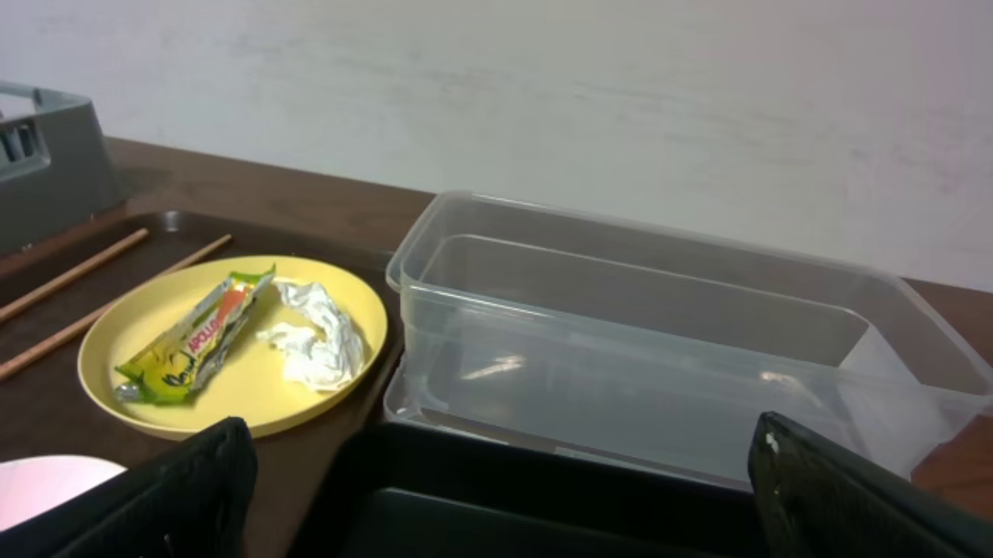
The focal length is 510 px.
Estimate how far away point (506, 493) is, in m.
0.260
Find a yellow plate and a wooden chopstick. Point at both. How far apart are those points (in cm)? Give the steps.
Yellow plate: at (250, 394), depth ~ 30.9 cm
Wooden chopstick: at (36, 355), depth ~ 31.5 cm
Offset across the image ~ 14.1 cm
Depth offset = 31.5 - 30.9 = 0.6 cm
Distance = sqrt(offset across the image**2 + depth offset**2) = sqrt(14.1**2 + 0.6**2) = 14.1 cm
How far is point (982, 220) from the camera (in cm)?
53.7
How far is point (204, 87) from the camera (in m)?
0.610
